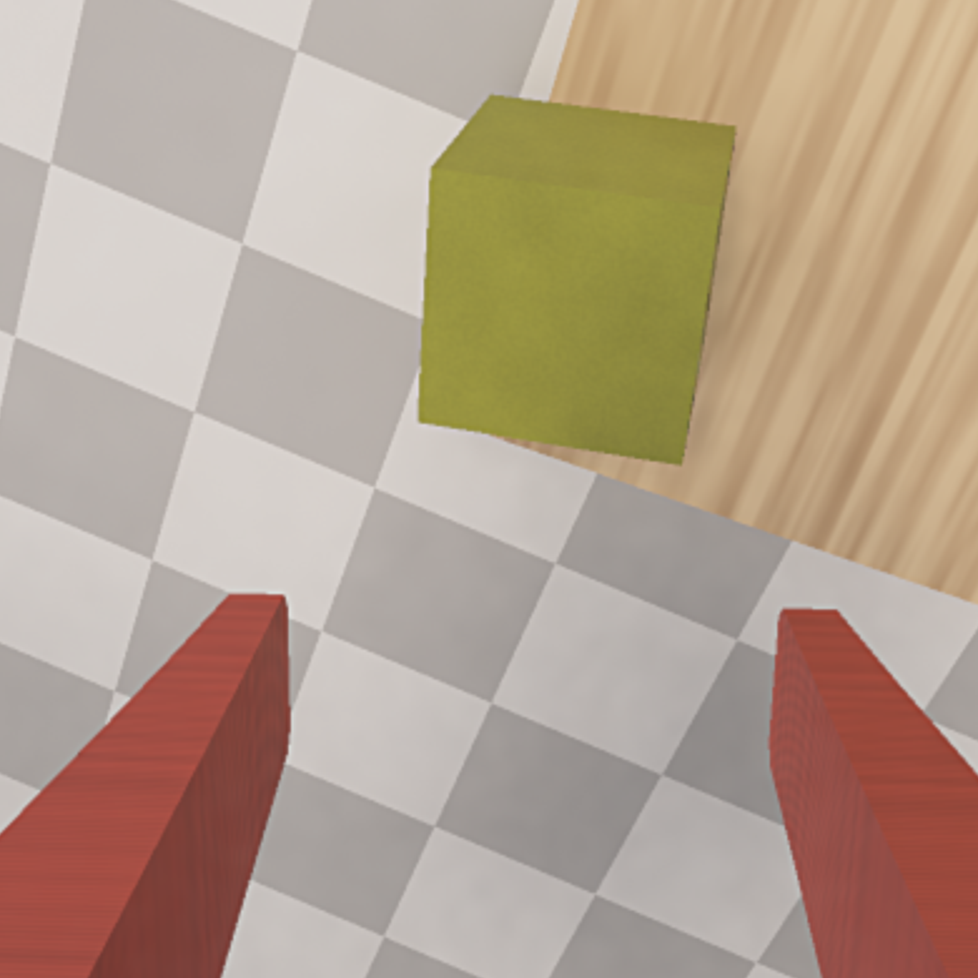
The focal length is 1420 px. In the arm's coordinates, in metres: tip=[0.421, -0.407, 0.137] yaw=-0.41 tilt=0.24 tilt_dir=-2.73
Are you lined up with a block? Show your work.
Block: pixel (573, 277)
Where the gripper would land: (655, 253)
Gap right in the picture ≈ -0.013 m
Gap up in the picture ≈ -0.006 m
Picture right, in the arm's axes = (cos(yaw), sin(yaw)) = (cos(-0.41), sin(-0.41)) = (0.917, -0.399)
Picture up, in the arm's axes = (-sin(yaw), cos(yaw)) = (0.399, 0.917)
Move = gap right * picture right + gap up * picture up = -0.013 * (0.917, -0.399) + (-0.006) * (0.399, 0.917) = (-0.014, 0.000) m
New position = tip + move = (0.421, -0.407) + (-0.014, 0.000) = (0.407, -0.407) m
Length of the move = sqrt((-0.014)^2 + 0.000^2) = 0.014 m
Lined up (within 0.02 m)? 0.014 < 0.02, so yes
